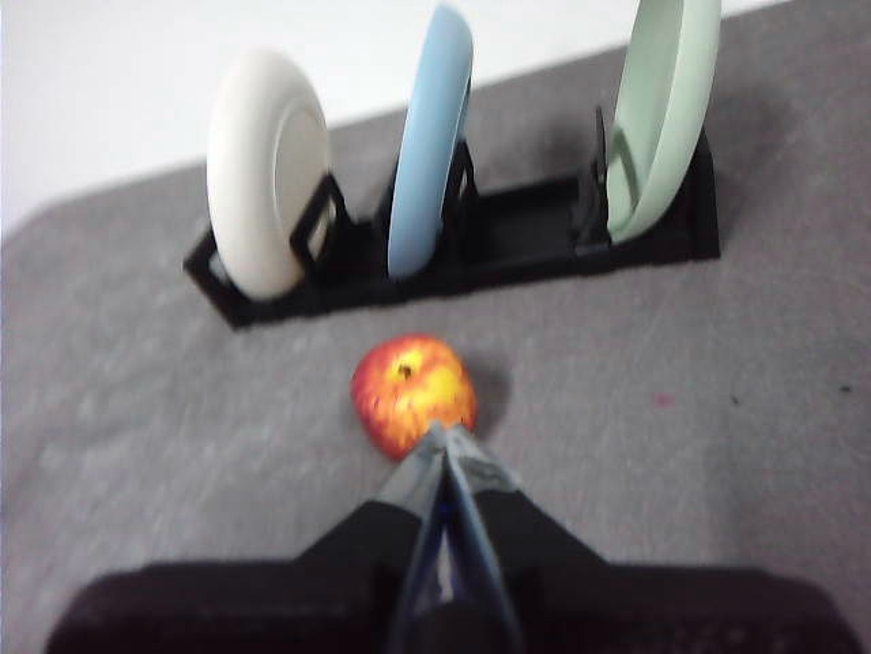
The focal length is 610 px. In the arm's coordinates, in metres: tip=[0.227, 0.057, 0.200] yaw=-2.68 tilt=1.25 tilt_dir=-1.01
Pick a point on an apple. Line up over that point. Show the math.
Apple: at (414, 394)
Going straight down, the gripper lands: below the picture
Gap right in the picture ≈ -0.054 m
Gap up in the picture ≈ 0.142 m
Picture right, in the arm's axes = (cos(yaw), sin(yaw)) = (cos(-2.68), sin(-2.68)) = (-0.895, -0.445)
Picture up, in the arm's axes = (-sin(yaw), cos(yaw)) = (0.445, -0.895)
Move = gap right × picture right + gap up × picture up = -0.054 × (-0.895, -0.445) + 0.142 × (0.445, -0.895) = (0.112, -0.103) m
Goal = tip + move = (0.227, 0.057) + (0.112, -0.103) = (0.339, -0.046) m
Distance to move = √(0.112² + (-0.103)²) = 0.152 m
Already lined up (within 0.02 m)? 0.152 ≥ 0.02, so no
